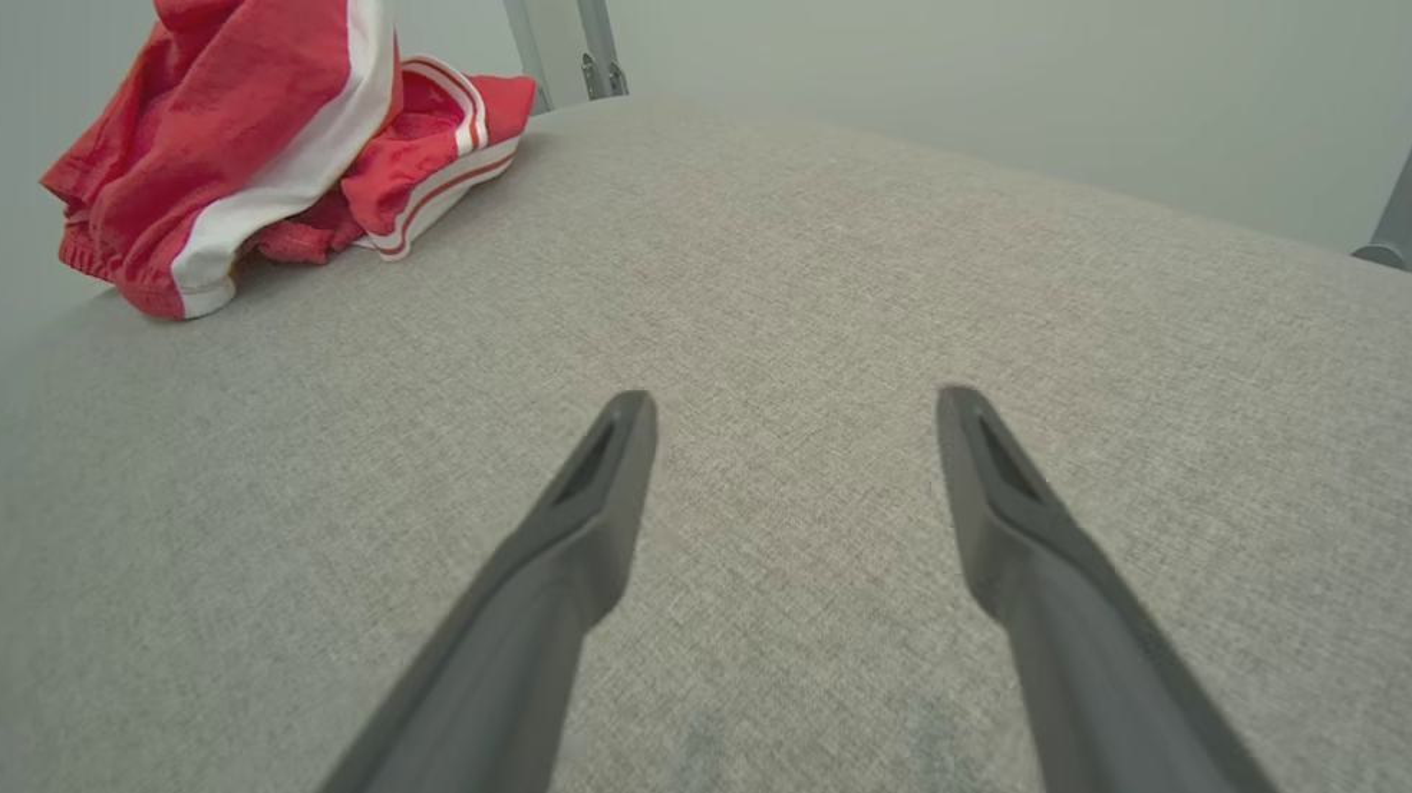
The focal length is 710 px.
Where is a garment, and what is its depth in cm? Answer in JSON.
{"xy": [289, 145], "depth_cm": 32.1}
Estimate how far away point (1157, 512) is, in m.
0.180
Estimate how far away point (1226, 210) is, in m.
0.575
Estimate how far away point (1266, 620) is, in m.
0.154
